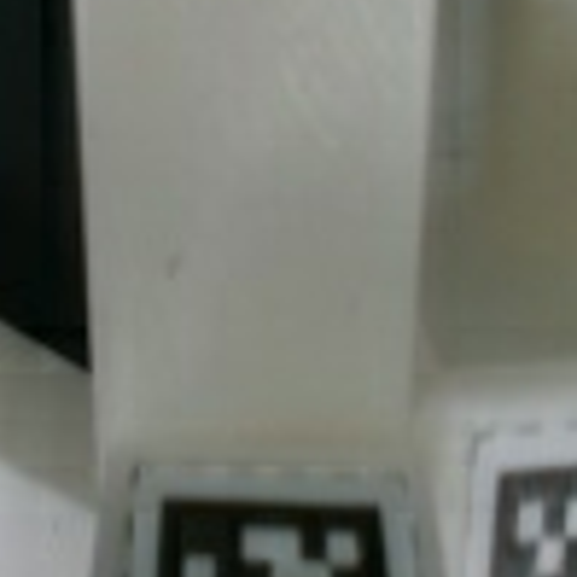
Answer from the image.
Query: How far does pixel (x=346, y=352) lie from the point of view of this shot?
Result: 8.8 cm.
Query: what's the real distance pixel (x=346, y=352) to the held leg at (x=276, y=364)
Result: 0.7 cm.
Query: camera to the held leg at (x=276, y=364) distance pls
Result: 8.8 cm.
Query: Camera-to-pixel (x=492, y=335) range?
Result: 16.4 cm.
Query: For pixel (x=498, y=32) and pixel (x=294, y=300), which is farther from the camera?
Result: Pixel (x=498, y=32).
